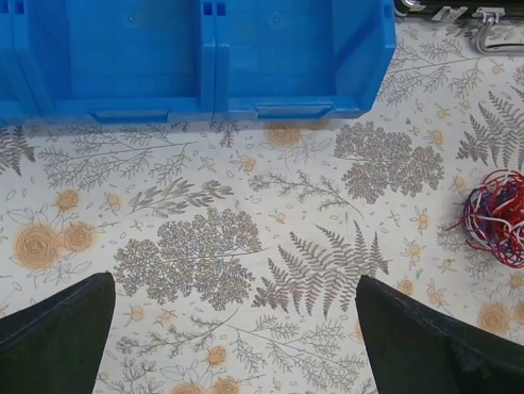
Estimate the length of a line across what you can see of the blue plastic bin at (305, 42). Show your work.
Physical span ≈ 14.7 cm
Opposite edges: (217, 47), (393, 47)
Span in the image = 393 − 217 = 176 px
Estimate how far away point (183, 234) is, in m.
0.434
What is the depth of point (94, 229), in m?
0.423
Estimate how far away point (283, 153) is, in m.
0.447
